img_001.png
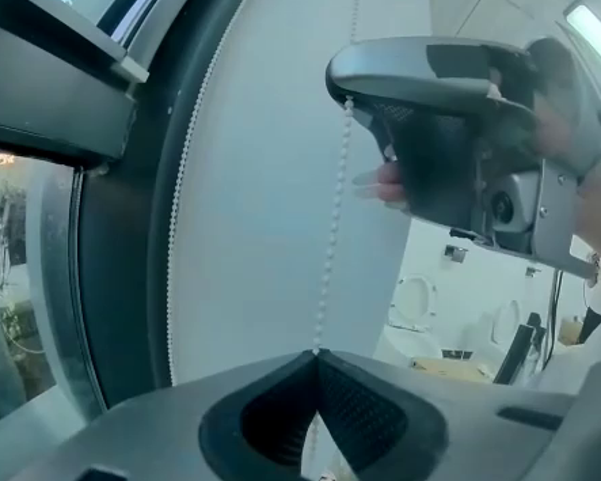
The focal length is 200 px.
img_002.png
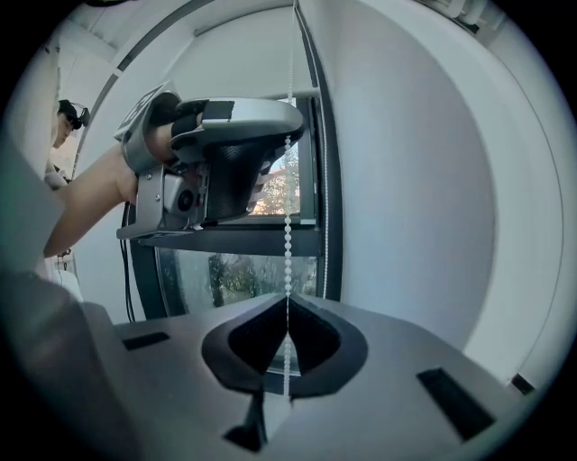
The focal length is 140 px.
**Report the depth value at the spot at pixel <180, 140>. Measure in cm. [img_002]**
9.5

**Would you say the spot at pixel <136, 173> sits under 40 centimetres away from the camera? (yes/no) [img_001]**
Yes

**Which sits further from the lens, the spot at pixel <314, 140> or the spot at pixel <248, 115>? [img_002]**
spot at pixel <314, 140>

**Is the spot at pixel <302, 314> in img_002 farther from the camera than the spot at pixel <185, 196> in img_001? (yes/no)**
No

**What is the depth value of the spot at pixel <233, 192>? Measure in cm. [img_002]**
13.1

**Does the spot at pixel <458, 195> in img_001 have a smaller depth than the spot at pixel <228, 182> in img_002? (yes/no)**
Yes

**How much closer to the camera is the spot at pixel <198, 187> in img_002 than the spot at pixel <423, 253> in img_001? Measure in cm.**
143.6

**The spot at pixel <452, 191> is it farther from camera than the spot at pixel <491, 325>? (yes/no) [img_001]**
No

